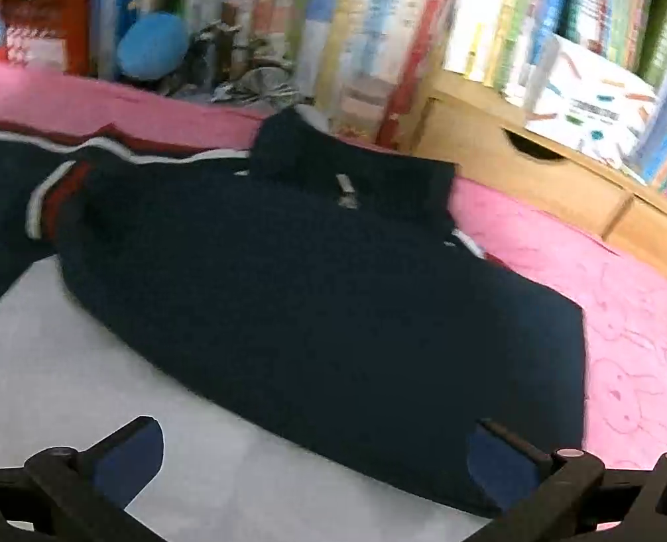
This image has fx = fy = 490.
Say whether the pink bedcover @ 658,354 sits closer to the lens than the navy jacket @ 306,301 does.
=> no
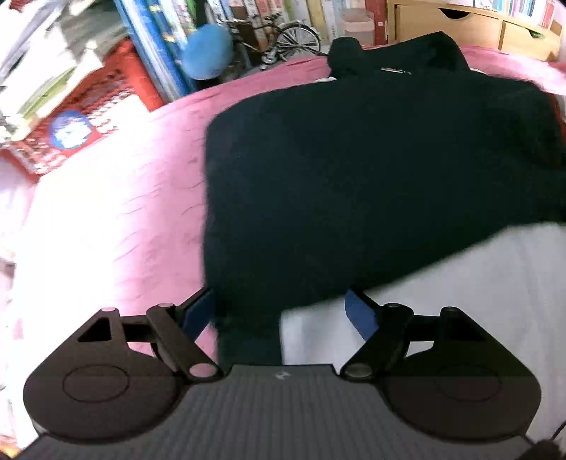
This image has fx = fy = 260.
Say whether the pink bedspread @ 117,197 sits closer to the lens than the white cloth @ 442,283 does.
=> no
